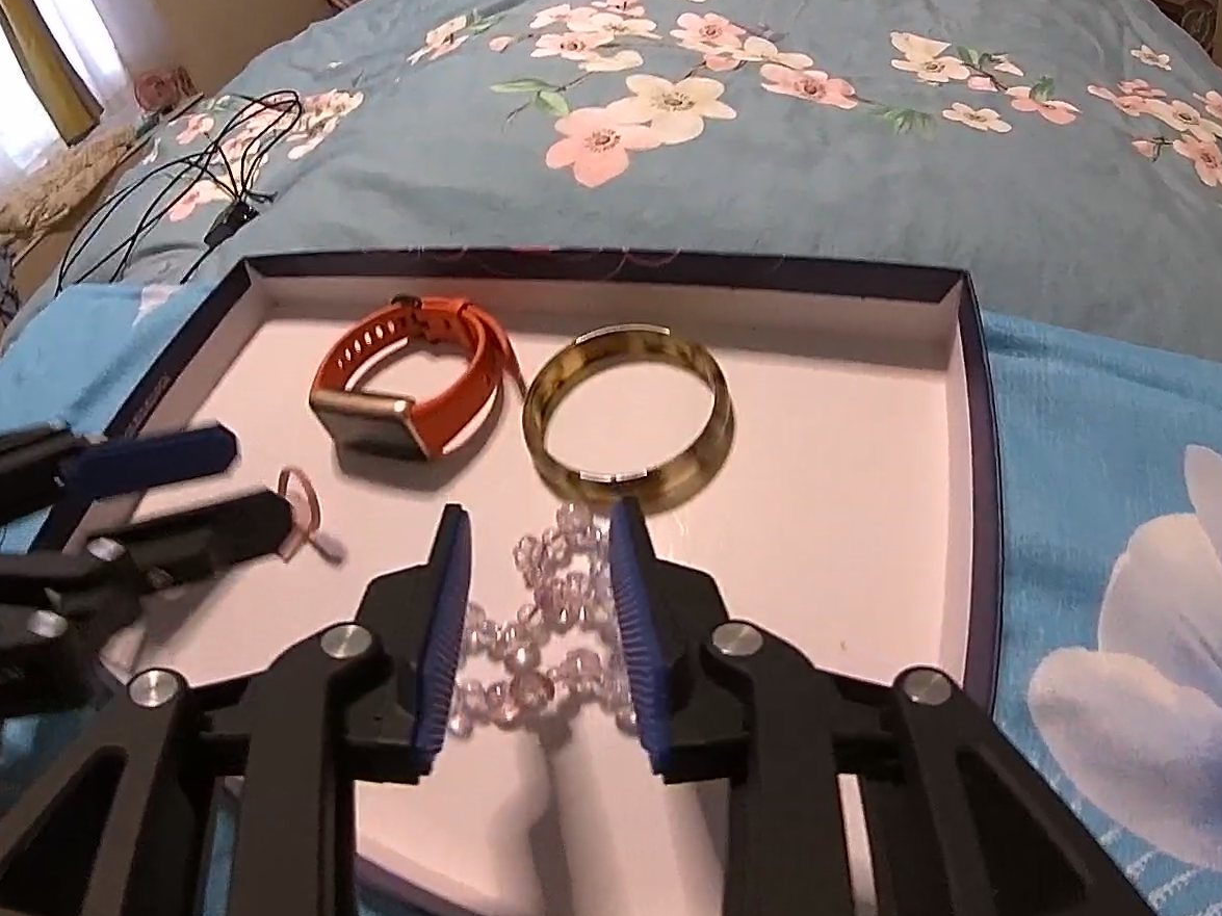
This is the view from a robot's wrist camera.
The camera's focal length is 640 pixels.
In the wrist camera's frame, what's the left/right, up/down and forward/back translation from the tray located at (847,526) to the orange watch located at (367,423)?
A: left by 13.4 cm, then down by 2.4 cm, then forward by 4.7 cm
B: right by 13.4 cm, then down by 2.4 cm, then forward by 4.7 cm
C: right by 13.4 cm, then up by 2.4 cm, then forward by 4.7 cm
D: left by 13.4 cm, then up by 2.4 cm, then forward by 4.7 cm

D

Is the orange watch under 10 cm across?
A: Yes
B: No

A

